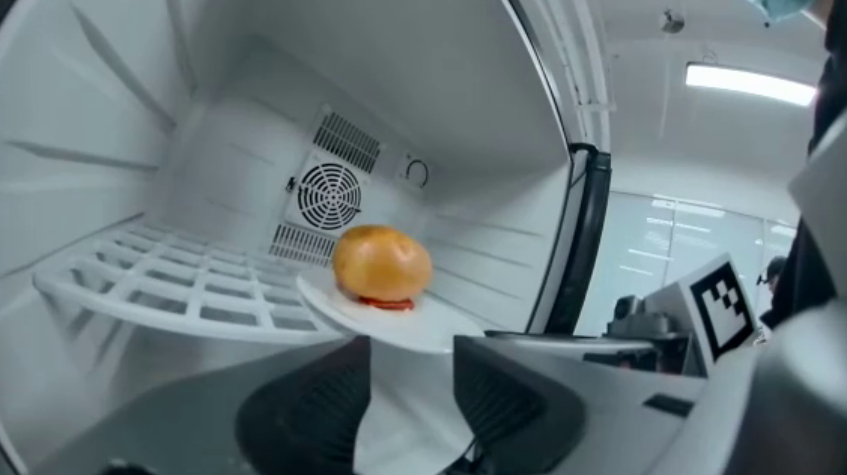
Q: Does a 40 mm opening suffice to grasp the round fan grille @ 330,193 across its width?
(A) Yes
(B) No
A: B
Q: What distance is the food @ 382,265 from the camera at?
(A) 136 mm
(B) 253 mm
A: A
